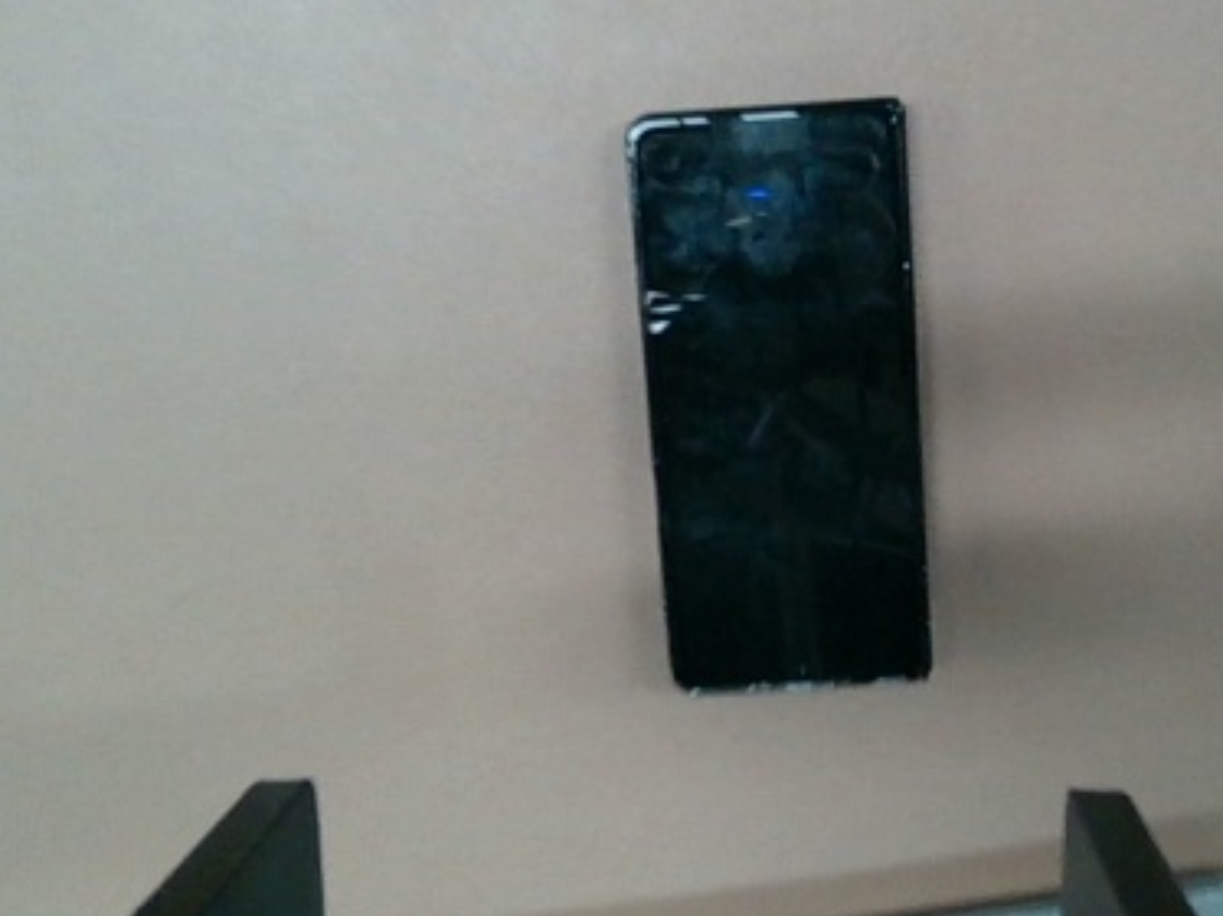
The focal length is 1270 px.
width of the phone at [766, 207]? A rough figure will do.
7 centimetres
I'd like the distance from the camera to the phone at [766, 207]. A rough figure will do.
32 centimetres
